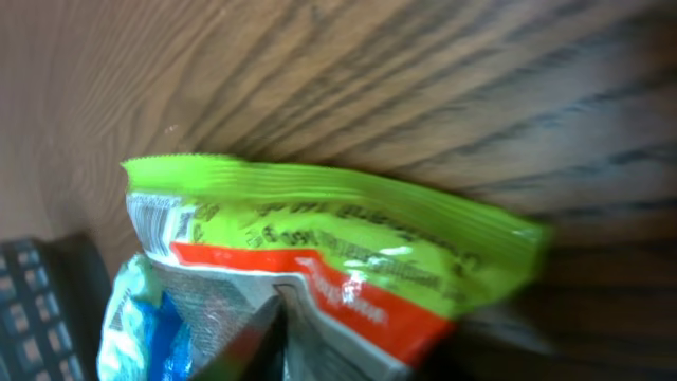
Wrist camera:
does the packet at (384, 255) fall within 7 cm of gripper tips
yes

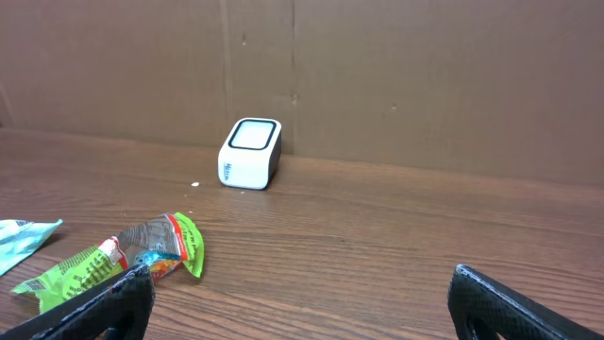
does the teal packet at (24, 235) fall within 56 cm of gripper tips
yes

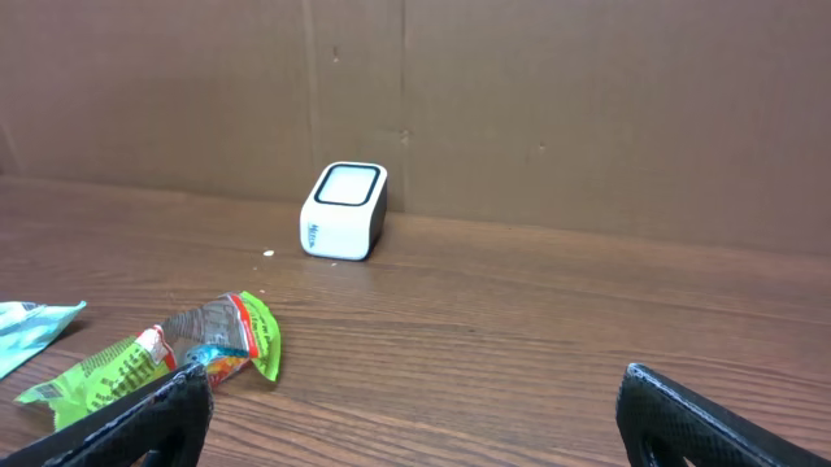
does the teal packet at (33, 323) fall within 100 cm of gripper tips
yes

